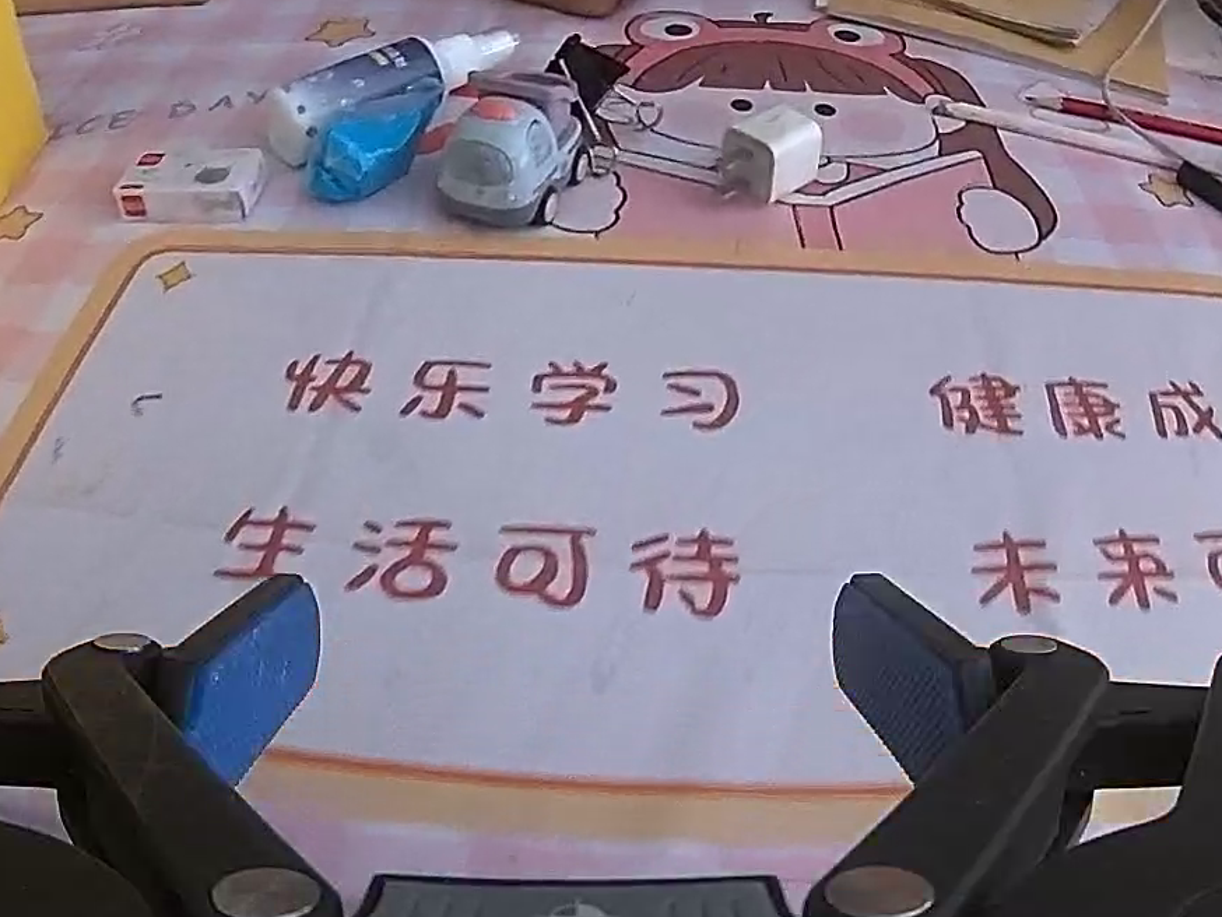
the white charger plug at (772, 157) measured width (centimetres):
4
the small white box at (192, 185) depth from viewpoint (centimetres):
37
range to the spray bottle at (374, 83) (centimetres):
40
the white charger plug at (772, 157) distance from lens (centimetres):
36
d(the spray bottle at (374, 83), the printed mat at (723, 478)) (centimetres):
22
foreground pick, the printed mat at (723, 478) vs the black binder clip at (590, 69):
printed mat
